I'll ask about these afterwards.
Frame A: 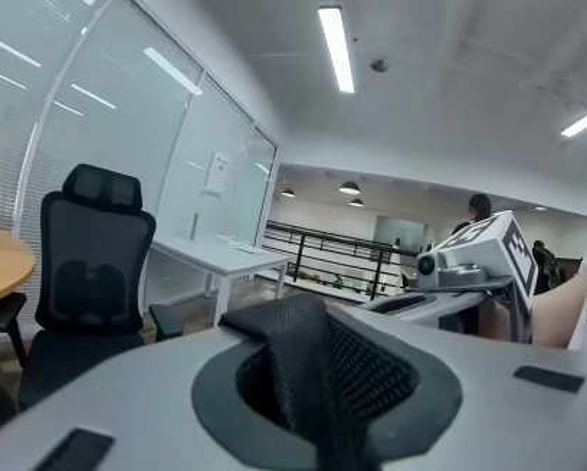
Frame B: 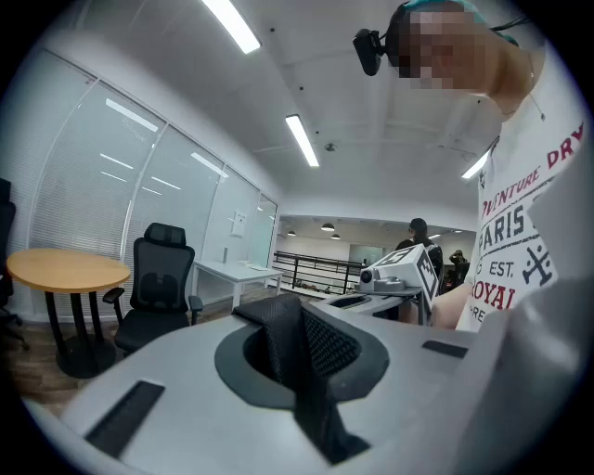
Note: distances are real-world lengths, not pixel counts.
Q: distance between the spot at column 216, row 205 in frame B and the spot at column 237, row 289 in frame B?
142 centimetres.
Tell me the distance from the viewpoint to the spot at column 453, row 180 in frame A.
268 centimetres.
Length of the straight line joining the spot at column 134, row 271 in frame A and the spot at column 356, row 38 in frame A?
328 centimetres.
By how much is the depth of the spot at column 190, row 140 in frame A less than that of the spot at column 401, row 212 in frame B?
89 centimetres.
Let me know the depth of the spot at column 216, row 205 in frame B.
202 centimetres.
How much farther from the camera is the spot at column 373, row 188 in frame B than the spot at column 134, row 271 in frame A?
212 centimetres.
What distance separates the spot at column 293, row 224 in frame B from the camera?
494 centimetres.
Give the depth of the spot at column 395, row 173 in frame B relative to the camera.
276 centimetres.
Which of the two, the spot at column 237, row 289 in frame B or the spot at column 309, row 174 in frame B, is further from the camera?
The spot at column 309, row 174 in frame B.
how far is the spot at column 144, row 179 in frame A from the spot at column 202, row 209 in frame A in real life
77 centimetres.
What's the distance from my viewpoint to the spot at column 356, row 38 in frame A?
203 centimetres.
